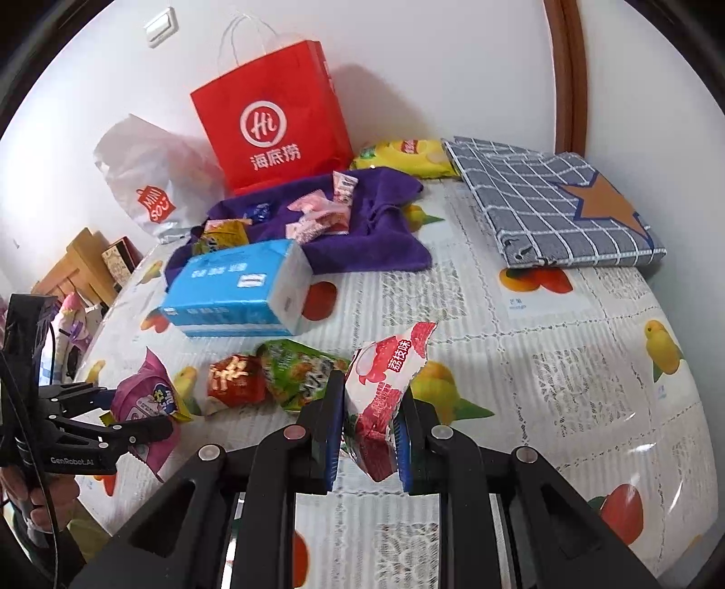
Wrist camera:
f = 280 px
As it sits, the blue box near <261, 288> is 2.4 in tall.
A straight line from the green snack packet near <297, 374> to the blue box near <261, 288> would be 3.4 in long.
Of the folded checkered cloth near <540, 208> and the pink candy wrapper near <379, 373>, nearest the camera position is the pink candy wrapper.
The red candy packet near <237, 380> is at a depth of 8.3 in.
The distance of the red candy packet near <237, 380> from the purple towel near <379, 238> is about 7.5 in.
